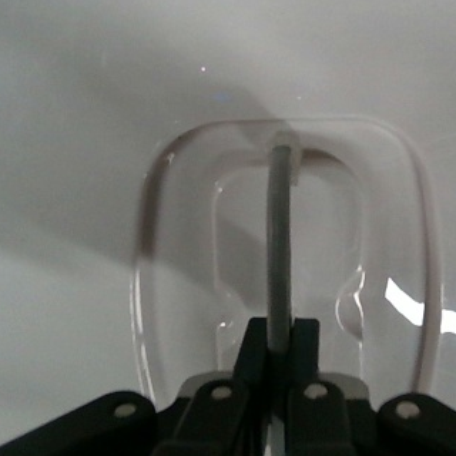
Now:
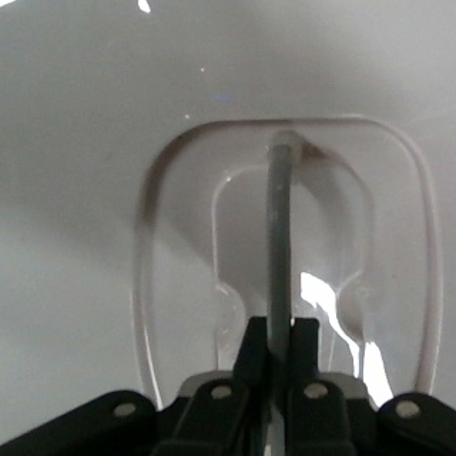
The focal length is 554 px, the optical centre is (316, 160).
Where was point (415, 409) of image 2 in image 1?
on the gripper
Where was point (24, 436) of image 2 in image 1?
on the gripper
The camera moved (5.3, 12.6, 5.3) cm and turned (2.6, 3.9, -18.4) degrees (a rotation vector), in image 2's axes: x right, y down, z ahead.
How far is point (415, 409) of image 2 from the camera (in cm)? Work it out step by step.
Same point in image 1: it moves with the camera, so can't triangulate
Depth by eye ≈ 10.9 cm
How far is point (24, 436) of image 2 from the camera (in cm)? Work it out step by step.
Same point in image 1: it moves with the camera, so can't triangulate
Depth by eye ≈ 10.2 cm
